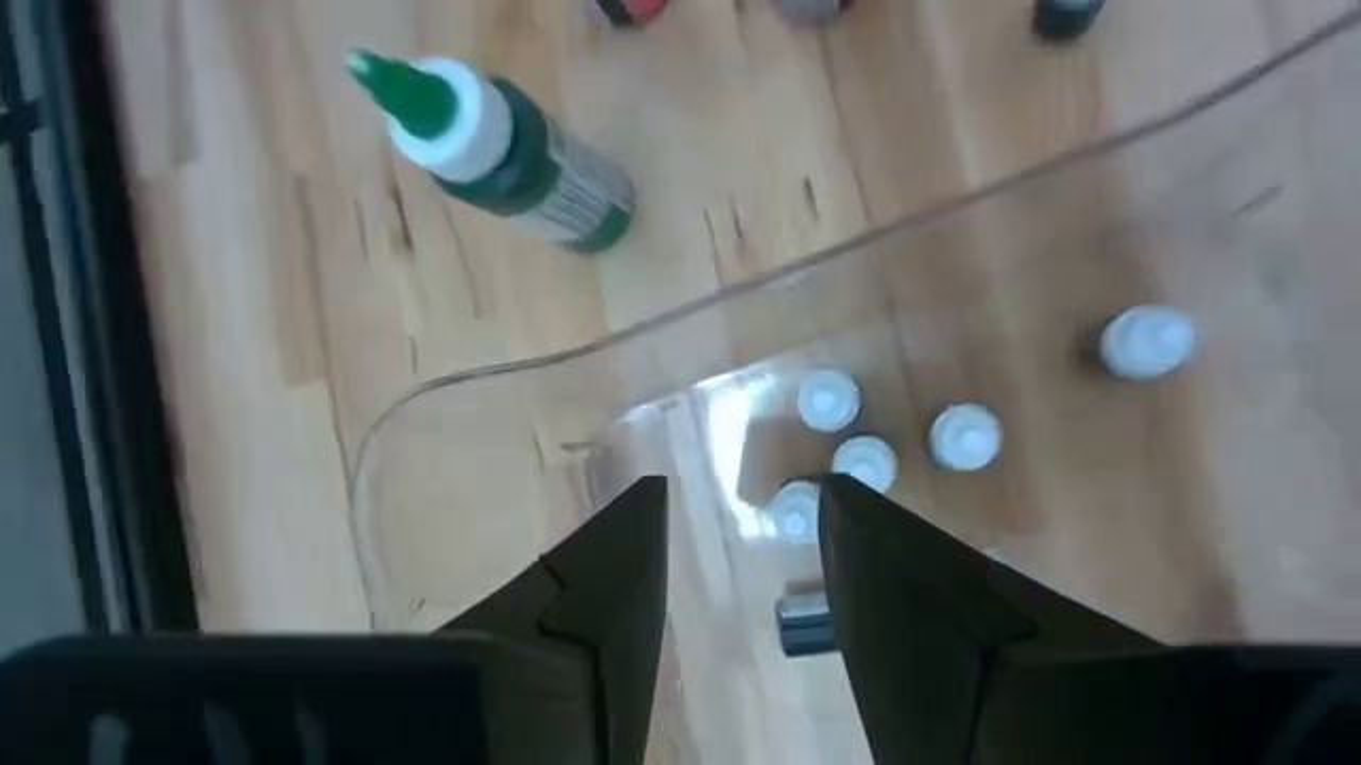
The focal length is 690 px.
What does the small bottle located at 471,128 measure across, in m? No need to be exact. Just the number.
0.03
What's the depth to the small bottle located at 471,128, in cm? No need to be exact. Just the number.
17
